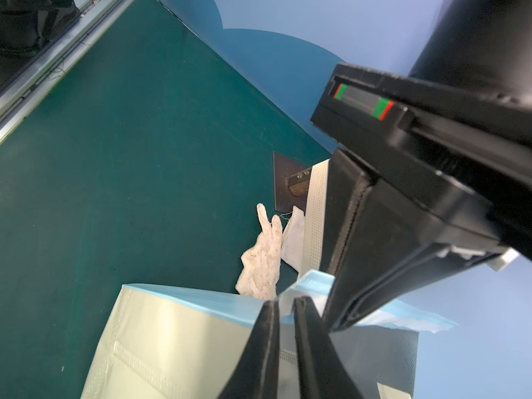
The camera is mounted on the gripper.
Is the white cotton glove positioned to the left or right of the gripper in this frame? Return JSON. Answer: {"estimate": "left"}
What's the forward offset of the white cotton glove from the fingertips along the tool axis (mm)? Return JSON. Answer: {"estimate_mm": 238}
